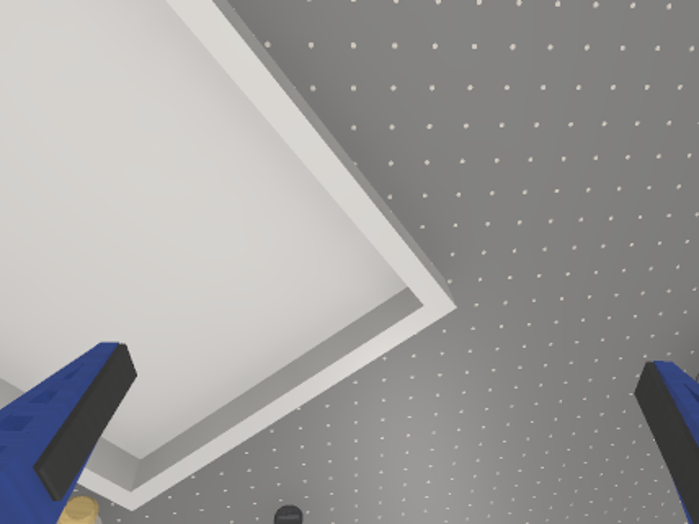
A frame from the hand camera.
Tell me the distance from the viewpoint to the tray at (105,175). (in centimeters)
13.4 cm
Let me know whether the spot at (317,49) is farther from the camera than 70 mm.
yes
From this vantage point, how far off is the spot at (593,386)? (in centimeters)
19.6 cm
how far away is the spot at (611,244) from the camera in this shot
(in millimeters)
161 mm
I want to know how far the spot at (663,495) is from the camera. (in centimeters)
24.2 cm
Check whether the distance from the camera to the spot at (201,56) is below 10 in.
yes
